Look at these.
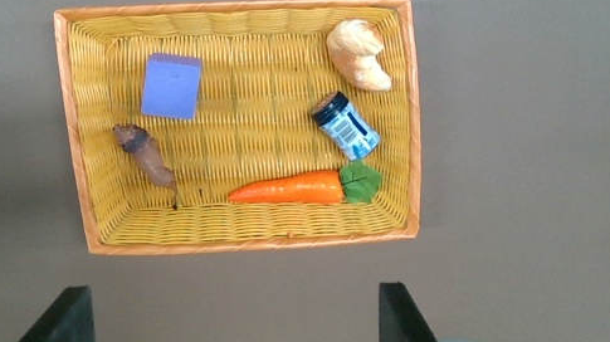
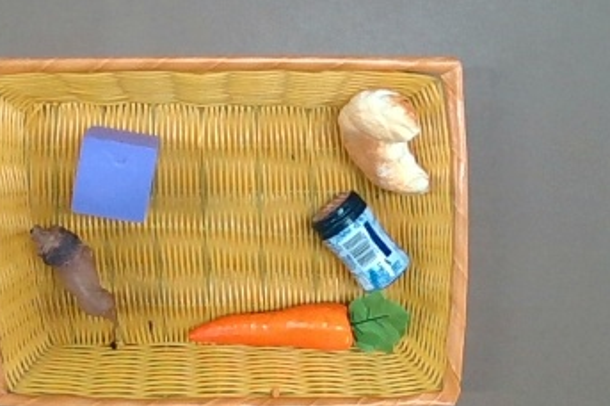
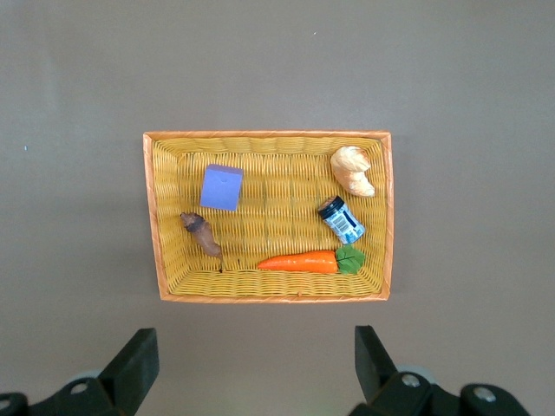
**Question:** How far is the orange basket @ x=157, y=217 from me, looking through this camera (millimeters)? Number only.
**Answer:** 542

